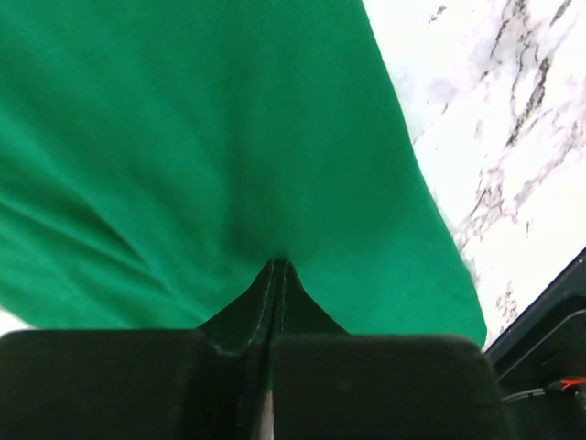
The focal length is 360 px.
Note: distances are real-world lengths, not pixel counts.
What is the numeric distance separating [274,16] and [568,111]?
0.348ft

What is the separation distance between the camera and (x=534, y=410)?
8.80 inches

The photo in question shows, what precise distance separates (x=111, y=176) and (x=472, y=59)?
0.416 feet

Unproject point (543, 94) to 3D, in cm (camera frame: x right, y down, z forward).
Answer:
(8.4, -4.4, 12.1)

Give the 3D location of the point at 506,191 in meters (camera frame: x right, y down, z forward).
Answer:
(0.086, -0.014, 0.145)

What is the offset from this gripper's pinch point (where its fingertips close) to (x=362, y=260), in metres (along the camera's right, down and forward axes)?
(0.036, -0.003, 0.010)

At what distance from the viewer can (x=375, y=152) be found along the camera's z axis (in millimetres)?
130

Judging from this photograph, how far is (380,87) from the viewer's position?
0.380 ft

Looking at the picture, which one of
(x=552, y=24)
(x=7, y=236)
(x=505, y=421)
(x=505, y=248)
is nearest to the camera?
(x=505, y=421)

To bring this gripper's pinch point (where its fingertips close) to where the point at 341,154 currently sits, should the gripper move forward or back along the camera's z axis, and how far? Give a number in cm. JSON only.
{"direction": "back", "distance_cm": 2.0}

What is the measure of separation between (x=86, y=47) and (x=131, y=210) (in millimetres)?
56

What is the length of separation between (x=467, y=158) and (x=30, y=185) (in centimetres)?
15.9

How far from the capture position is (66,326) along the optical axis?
0.171 m

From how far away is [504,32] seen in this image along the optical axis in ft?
0.355

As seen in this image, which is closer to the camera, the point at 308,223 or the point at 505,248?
the point at 308,223

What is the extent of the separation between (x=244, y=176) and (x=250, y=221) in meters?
0.020

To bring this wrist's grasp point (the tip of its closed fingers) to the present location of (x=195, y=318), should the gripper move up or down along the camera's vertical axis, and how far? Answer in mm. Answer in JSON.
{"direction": "down", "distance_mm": 26}

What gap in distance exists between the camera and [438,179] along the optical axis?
0.463 ft

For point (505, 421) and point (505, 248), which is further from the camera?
point (505, 248)

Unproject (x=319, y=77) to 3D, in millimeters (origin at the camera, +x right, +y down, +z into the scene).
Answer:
(7, -46, 112)

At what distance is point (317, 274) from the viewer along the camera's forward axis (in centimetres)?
16.0

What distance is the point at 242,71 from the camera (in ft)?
0.359

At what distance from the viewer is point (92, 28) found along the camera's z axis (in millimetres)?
99

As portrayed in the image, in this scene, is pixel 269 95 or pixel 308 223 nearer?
pixel 269 95

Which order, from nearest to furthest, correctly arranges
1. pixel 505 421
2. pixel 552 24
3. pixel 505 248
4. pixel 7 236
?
1. pixel 505 421
2. pixel 552 24
3. pixel 7 236
4. pixel 505 248

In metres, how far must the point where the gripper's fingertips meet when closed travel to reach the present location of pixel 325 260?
0.021

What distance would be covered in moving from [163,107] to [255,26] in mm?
38
